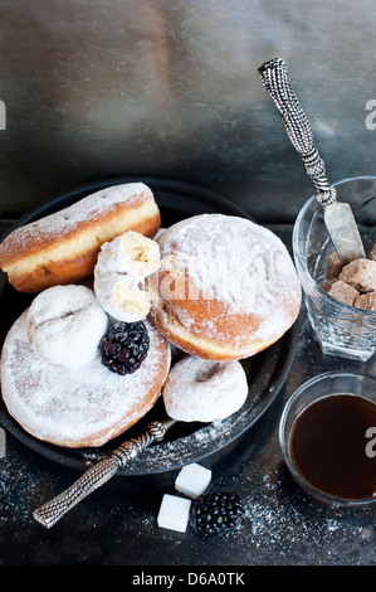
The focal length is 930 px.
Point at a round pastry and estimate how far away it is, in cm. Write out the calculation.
Position in the image: (223, 287)
Opposite edges: (161, 257), (294, 320)
Apparent span = √((294 − 161)² + (320 − 257)²) = 147 px
True span ≈ 7.8 cm
Distance from the camera = focal length × true span / apparent span = 930 × 7.8 / 147 = 49.3 cm
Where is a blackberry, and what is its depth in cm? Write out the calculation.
Position in the image: (216, 512)
Opposite edges: (190, 519), (242, 505)
Apparent span = √((242 − 190)² + (519 − 505)²) = 54 px
True span ≈ 2.8 cm
Distance from the camera = focal length × true span / apparent span = 930 × 2.8 / 54 = 48.2 cm
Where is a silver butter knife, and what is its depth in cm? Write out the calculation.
Position in the image: (313, 161)
Opposite edges: (268, 63), (356, 257)
Apparent span = √((356 − 268)² + (257 − 63)²) = 213 px
True span ≈ 11.6 cm
Distance from the camera = focal length × true span / apparent span = 930 × 11.6 / 213 = 50.6 cm
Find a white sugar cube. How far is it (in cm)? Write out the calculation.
Position in the image: (174, 513)
Opposite edges: (174, 529), (175, 495)
Apparent span = √((175 − 174)² + (529 − 495)²) = 34 px
True span ≈ 1.8 cm
Distance from the camera = focal length × true span / apparent span = 930 × 1.8 / 34 = 49.2 cm
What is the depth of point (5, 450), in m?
0.525
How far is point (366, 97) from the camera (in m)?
0.521
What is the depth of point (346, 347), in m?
0.546
